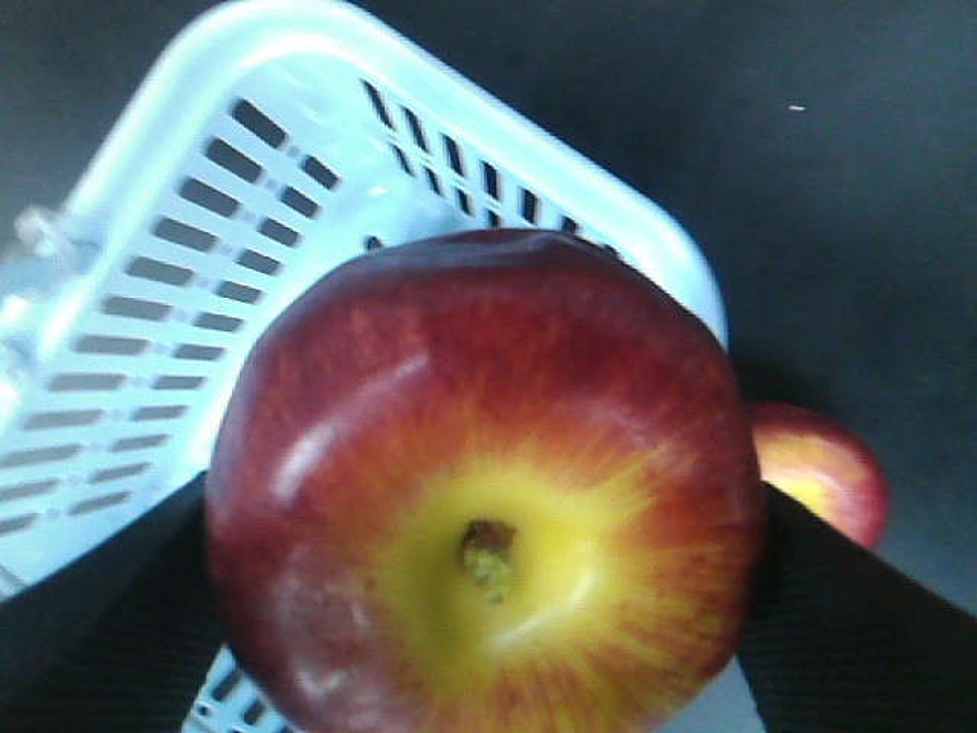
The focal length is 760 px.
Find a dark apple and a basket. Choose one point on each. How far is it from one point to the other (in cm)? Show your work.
Dark apple: pixel (486, 497), depth ≈ 9.3 cm
Basket: pixel (293, 138), depth ≈ 29.2 cm
Offset in the image plane ≈ 12.3 cm
Depth offset = 29.2 - 9.3 = 19.9 cm
Total distance = √(offset in the image plane² + depth offset²) = √(12.3² + 19.9²) = 23.4 cm
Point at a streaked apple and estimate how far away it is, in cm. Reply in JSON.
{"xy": [809, 454], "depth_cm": 31.3}
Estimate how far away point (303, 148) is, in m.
0.30
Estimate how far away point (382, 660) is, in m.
0.09
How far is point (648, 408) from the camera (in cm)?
9.2
